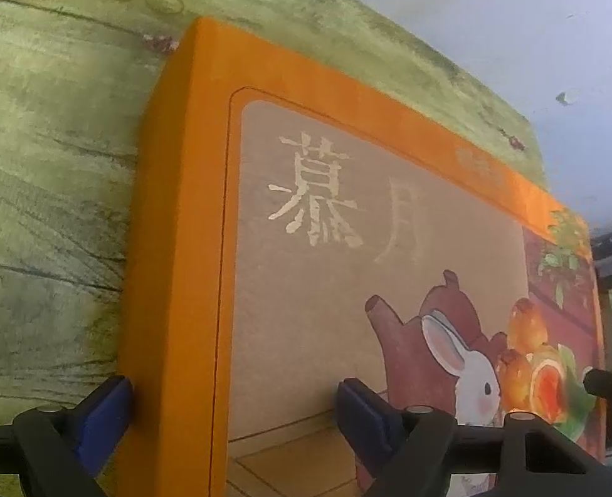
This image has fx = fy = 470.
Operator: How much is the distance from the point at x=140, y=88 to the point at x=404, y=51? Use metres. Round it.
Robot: About 0.31 metres.
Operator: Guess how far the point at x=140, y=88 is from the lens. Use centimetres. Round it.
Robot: About 26 centimetres.
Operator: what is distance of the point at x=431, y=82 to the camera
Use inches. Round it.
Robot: About 19 inches.
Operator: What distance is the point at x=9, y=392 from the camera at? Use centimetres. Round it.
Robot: About 17 centimetres.
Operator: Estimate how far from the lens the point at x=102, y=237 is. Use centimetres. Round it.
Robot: About 22 centimetres.
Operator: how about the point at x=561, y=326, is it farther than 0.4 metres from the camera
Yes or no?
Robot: No.
